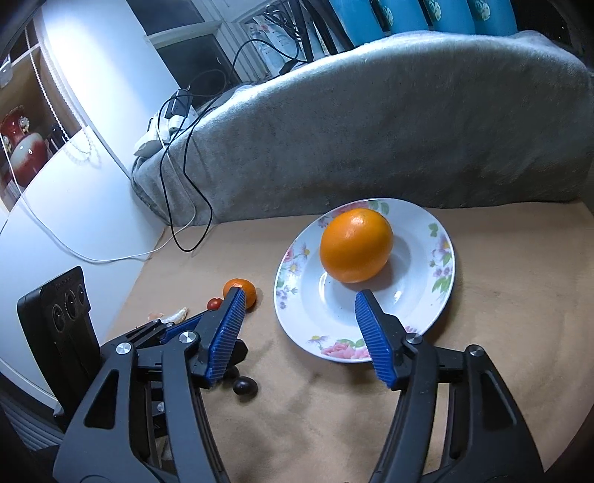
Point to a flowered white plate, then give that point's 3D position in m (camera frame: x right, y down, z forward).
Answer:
[442,268], at (0.122, 0.028, 0.165)

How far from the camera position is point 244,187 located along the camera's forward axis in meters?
0.34

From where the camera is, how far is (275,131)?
243 mm

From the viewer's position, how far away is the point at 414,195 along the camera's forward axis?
0.24 meters

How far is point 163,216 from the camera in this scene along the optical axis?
0.53 m

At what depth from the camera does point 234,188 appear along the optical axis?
349 millimetres

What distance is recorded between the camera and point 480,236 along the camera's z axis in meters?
0.19

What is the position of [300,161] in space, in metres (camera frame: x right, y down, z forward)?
(0.002, -0.088, 0.266)

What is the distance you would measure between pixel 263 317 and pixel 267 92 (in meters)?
0.25

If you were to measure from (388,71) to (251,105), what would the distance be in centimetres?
15.1

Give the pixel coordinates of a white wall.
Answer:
[74,223]

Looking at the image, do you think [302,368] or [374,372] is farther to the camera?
[302,368]

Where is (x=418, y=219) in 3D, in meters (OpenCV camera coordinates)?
(0.121, -0.016, 0.208)

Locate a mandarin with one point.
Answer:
[247, 289]

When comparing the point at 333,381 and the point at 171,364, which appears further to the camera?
the point at 333,381

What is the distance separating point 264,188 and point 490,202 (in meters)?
0.31

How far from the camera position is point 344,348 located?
16.6 centimetres

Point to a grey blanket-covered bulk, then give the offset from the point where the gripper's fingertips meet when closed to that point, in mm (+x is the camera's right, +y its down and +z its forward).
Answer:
[371, 130], offset (72, -140, 74)

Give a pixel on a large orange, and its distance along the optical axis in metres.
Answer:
[356, 245], 0.181 metres

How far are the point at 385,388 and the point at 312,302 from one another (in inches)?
4.54

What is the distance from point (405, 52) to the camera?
131mm

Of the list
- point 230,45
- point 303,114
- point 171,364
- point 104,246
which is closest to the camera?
point 171,364
